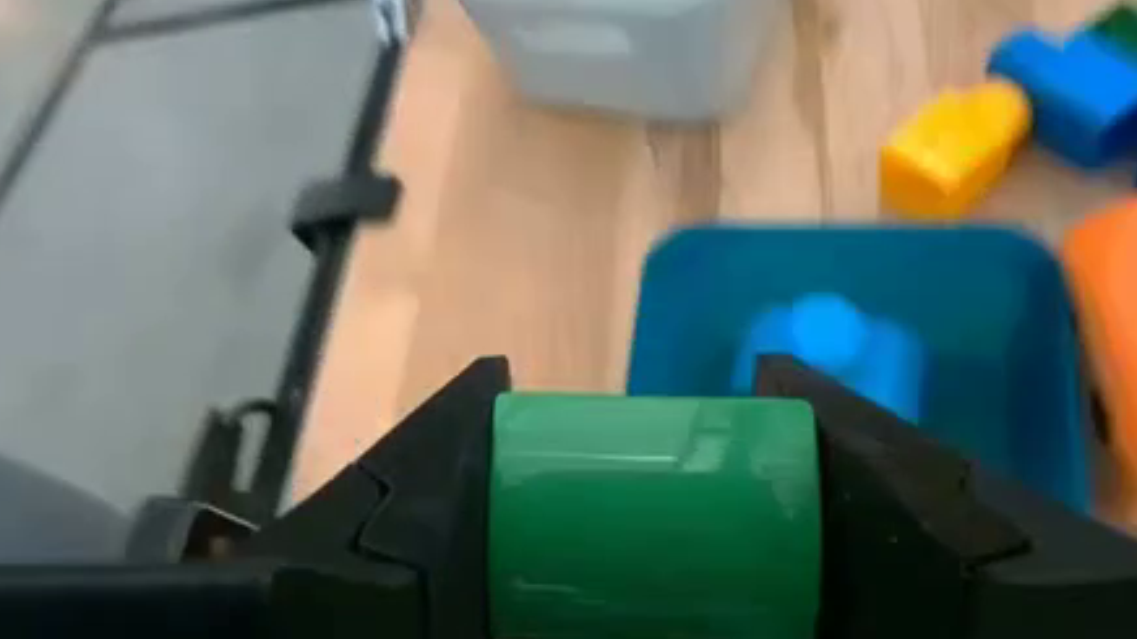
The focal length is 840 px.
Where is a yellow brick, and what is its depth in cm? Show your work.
Location: (945, 157)
Opposite edges: (917, 113), (989, 185)
Size in the image = √((989 - 917)² + (185 - 113)²) = 102 px
Physical size ≈ 3.9 cm
Depth = focal length · physical size / size in the image = 840 · 3.9 / 102 = 32.1 cm
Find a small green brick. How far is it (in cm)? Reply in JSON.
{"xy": [1135, 27], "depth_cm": 32.7}
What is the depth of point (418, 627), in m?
0.06
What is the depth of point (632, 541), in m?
0.08
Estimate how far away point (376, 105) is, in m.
0.48
